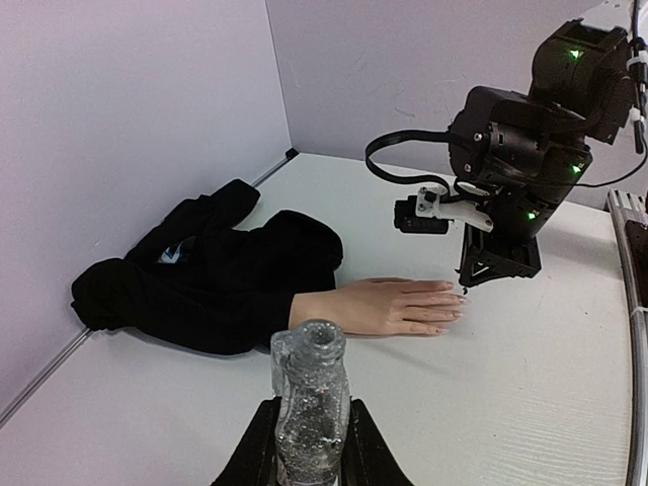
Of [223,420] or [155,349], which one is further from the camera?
[155,349]

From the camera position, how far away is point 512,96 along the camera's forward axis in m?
0.202

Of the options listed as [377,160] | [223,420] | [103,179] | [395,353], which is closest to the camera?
[223,420]

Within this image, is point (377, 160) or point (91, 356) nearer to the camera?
point (91, 356)

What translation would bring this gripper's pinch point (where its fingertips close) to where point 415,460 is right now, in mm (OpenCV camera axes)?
(93, 157, 172)

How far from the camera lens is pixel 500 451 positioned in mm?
252

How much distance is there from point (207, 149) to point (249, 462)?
2.122ft

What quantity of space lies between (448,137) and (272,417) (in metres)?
0.225

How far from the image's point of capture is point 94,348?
421 mm

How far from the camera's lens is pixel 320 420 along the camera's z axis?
73 mm

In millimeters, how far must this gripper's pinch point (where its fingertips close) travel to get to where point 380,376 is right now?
280

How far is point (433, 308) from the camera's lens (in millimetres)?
390

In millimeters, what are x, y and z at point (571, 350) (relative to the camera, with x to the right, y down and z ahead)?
(300, 134, 311)

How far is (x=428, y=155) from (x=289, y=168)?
1.010ft

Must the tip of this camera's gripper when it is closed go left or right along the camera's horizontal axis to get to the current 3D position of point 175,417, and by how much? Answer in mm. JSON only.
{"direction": "left", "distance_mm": 158}

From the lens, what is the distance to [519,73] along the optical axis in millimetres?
492

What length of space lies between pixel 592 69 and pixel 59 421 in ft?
2.196

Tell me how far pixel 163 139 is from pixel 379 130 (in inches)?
17.44

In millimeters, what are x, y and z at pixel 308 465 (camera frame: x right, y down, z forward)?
(-2, 50, 64)

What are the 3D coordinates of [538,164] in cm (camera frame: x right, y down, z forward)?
(15.9, -5.1, 20.7)

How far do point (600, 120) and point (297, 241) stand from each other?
1.396 ft

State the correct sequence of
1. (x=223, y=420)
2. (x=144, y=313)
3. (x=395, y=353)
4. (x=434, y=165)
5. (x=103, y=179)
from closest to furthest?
1. (x=223, y=420)
2. (x=395, y=353)
3. (x=144, y=313)
4. (x=103, y=179)
5. (x=434, y=165)

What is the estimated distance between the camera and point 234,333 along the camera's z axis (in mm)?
383

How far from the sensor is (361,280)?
0.429 meters

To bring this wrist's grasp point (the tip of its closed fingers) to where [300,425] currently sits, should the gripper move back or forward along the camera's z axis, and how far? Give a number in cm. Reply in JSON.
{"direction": "back", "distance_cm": 2.1}

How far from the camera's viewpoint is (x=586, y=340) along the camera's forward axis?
1.033 ft

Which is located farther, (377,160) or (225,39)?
(377,160)
